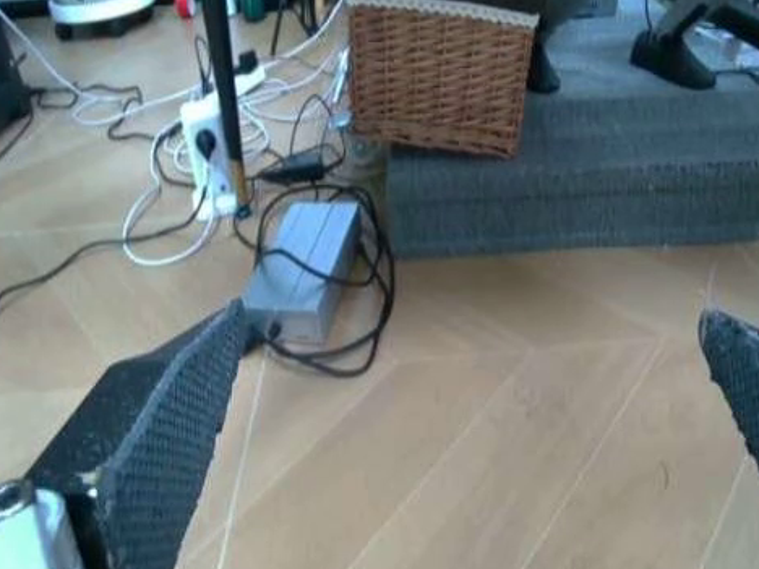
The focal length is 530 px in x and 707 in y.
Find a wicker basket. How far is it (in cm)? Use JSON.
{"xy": [440, 65], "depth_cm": 84.0}
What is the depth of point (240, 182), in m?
1.03
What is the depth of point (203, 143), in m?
1.00
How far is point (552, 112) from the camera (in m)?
1.03
